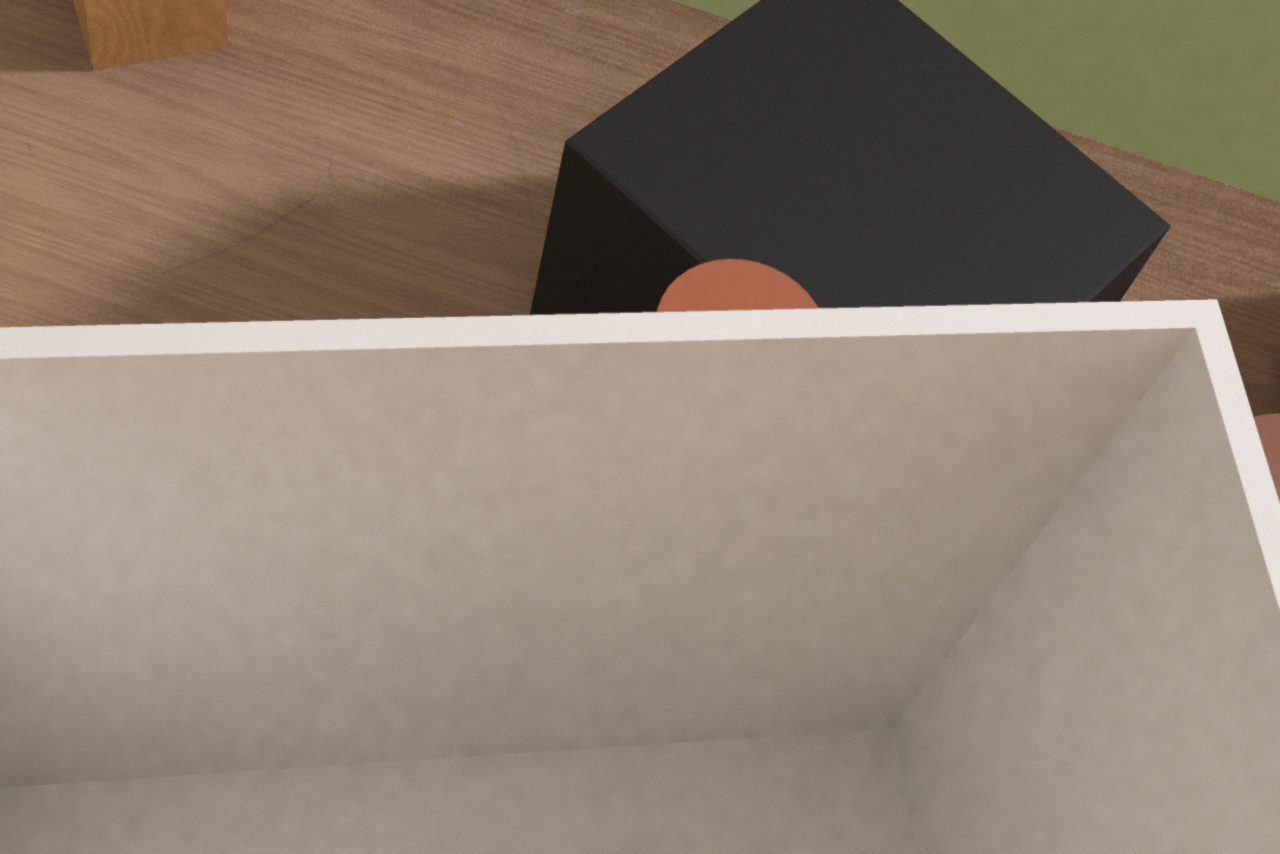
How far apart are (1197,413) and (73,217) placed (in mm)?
283

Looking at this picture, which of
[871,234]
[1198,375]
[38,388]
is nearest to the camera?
[38,388]

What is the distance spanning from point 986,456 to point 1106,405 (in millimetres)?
22

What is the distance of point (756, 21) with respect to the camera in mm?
422

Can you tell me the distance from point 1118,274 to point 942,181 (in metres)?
0.04

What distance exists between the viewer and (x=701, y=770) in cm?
42.3

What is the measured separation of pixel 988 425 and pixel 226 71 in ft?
0.85

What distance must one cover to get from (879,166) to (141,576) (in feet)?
0.57

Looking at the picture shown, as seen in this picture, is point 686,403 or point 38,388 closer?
point 38,388

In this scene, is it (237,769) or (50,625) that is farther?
(237,769)

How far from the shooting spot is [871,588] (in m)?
0.36

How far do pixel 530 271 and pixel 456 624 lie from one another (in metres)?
0.15

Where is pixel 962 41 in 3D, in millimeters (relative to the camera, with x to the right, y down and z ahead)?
(142, -170, 876)

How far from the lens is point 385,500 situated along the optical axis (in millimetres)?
308

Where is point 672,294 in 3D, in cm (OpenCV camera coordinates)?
(0.6, -2.3, 34.1)

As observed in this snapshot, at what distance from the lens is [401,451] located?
0.29m

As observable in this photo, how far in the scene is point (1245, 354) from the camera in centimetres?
50.3

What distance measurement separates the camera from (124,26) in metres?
0.48

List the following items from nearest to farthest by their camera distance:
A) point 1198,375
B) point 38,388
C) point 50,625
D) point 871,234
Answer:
1. point 38,388
2. point 1198,375
3. point 50,625
4. point 871,234

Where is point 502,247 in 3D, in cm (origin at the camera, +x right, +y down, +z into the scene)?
(-3.3, -4.4, 48.4)

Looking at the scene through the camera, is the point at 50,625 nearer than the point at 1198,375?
No

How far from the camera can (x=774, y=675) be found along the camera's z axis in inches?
15.63

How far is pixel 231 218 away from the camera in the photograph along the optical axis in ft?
1.56
